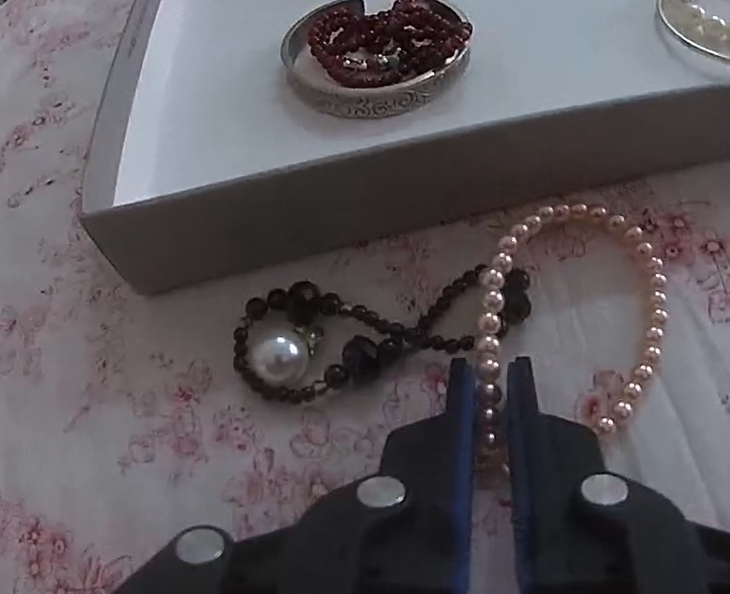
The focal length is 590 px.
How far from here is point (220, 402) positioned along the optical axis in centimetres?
13.8

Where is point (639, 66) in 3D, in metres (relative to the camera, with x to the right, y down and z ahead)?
(0.093, -0.080, 0.175)

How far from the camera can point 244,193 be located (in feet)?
0.420

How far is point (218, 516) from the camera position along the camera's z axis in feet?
0.403

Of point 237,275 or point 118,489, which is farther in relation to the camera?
point 237,275

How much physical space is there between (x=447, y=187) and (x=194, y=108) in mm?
107

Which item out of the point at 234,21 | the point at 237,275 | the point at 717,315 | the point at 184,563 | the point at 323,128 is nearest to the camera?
the point at 184,563

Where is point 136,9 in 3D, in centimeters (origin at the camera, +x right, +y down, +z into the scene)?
(-8.9, -10.1, 18.6)

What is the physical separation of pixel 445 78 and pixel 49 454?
6.36 inches

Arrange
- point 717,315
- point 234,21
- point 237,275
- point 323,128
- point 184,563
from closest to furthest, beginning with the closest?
point 184,563 → point 717,315 → point 237,275 → point 323,128 → point 234,21

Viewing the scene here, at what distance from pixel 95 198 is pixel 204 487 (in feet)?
0.242

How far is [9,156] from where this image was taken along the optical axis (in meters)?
0.207

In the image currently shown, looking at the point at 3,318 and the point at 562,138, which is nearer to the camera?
the point at 562,138

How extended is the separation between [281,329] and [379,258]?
0.031m

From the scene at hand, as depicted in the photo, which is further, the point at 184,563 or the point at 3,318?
the point at 3,318

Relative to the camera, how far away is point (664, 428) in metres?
0.115

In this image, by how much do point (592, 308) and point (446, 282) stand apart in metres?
0.036

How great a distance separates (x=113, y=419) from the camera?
13.9 cm

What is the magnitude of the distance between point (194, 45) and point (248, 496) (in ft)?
0.589

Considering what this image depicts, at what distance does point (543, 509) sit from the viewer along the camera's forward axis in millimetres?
77

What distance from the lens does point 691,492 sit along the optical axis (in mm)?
106

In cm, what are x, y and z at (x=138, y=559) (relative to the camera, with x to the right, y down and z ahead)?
(-5.5, 6.0, 11.9)

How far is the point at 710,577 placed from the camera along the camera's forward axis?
59mm
